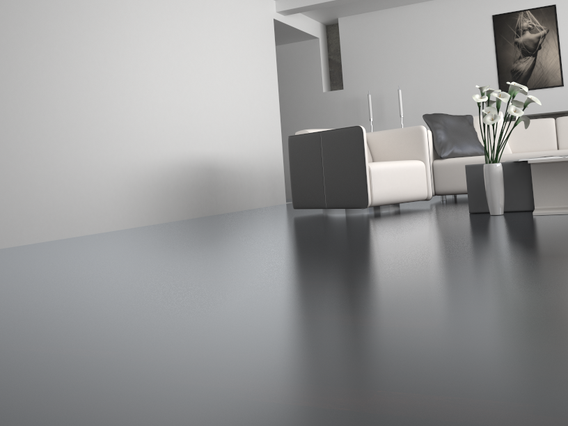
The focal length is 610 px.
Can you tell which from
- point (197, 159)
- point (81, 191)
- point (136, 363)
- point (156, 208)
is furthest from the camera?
point (197, 159)

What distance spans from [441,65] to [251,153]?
293cm

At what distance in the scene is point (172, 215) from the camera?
545 cm

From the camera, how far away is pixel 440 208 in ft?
15.2

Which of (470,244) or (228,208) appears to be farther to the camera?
(228,208)

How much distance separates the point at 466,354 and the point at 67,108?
12.9ft

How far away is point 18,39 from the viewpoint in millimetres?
4007

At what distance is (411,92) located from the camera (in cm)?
800

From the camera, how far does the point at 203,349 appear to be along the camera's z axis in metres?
1.22

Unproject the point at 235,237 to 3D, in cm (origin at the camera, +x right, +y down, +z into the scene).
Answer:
(-27, 13, 353)

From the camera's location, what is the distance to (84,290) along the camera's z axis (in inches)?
80.4

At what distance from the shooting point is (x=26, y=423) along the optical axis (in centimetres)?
91

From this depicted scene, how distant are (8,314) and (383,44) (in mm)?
7173

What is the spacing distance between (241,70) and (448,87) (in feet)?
9.39

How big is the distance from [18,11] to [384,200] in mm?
2869

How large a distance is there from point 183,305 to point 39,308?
0.44 m

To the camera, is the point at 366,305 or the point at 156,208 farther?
the point at 156,208

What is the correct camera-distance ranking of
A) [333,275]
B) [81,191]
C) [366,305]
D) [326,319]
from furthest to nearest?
[81,191] → [333,275] → [366,305] → [326,319]

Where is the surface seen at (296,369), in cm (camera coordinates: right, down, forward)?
(2, 26, 106)

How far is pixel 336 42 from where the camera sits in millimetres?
8698

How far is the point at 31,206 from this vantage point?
4.11 m

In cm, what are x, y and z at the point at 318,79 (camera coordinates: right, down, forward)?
(49, -190, 858)

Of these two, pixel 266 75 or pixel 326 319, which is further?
pixel 266 75
